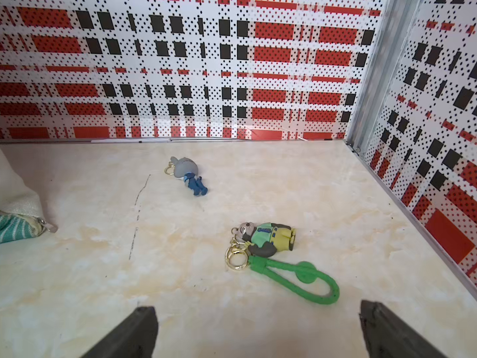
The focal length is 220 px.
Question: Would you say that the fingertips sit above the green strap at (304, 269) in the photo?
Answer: no

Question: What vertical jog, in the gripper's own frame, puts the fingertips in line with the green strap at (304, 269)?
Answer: down: 80 mm

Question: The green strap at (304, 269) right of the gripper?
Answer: yes

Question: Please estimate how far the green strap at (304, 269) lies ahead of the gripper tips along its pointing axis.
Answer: 113 mm

